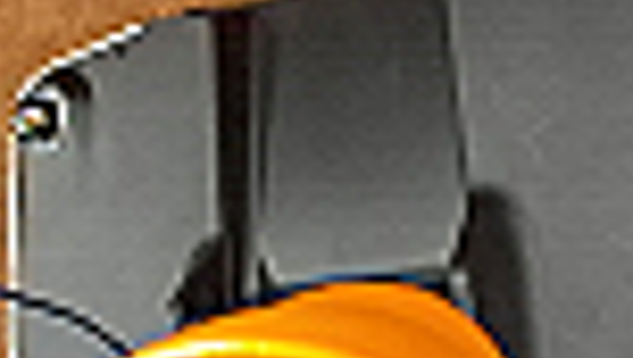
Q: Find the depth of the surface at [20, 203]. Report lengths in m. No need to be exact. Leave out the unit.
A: 0.67
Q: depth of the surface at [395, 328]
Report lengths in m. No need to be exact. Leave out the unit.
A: 0.13
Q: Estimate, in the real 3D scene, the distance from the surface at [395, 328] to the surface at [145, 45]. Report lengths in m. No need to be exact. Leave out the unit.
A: 0.52
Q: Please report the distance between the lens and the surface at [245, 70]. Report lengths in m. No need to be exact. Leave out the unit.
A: 0.58
